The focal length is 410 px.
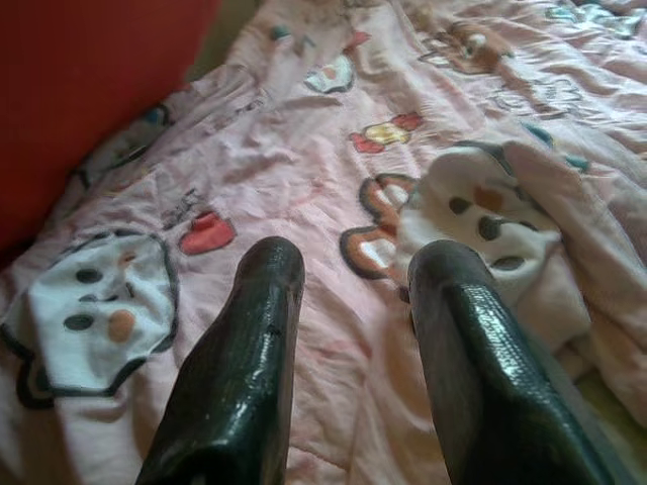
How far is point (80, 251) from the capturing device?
44.3cm

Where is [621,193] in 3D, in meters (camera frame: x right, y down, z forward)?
(0.249, -0.044, 0.341)

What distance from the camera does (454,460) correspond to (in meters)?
0.070

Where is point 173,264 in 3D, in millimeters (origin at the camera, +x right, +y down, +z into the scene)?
(-164, 20, 439)

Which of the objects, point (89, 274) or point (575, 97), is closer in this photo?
point (89, 274)

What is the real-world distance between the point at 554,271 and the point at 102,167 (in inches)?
24.86

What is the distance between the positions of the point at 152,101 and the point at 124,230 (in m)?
0.301

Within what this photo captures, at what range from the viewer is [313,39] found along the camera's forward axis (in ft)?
3.032

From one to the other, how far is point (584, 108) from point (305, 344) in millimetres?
547

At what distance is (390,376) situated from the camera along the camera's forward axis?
0.291m

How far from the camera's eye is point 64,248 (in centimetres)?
48.8

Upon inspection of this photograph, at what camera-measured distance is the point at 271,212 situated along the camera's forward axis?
1.614 feet

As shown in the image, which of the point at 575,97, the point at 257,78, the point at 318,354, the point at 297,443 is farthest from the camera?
the point at 257,78

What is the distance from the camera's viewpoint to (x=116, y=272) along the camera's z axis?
1.392ft

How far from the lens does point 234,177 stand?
20.95 inches

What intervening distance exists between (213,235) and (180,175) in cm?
11.3

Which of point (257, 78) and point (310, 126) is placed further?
point (257, 78)

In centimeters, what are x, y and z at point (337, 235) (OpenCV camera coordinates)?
(1.2, -1.0, 45.8)

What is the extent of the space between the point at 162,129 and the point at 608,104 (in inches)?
27.59

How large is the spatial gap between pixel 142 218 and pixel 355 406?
0.331 m

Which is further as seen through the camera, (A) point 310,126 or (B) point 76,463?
(A) point 310,126

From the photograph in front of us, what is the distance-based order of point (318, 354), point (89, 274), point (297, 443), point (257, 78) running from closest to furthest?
point (297, 443) → point (318, 354) → point (89, 274) → point (257, 78)

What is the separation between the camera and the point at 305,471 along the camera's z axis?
29.2 centimetres
